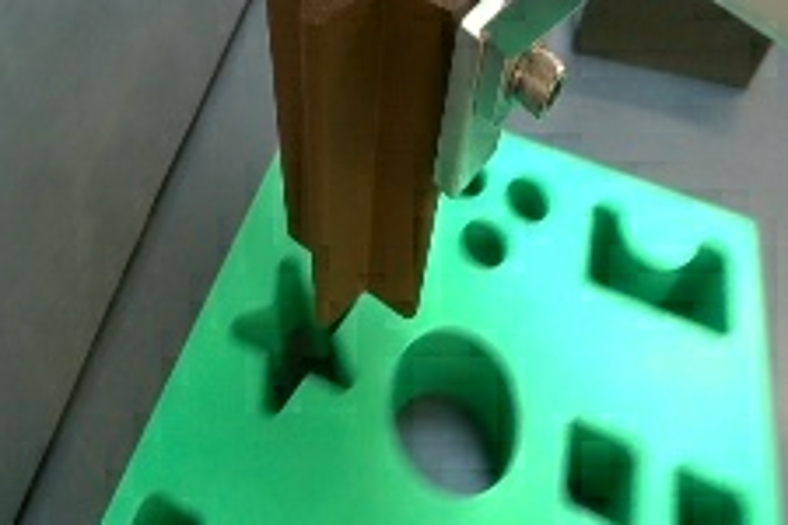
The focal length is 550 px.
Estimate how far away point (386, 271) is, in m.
0.167
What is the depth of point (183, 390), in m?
0.221
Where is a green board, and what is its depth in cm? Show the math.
Position in the image: (600, 337)
Endpoints: (169, 386), (768, 386)
Size in pixels = 768 - 169 = 599 px
Actual size ≈ 24.2 cm
Depth = focal length * actual size / size in pixels = 550 * 24.2 / 599 = 22.2 cm
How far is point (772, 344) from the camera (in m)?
0.283
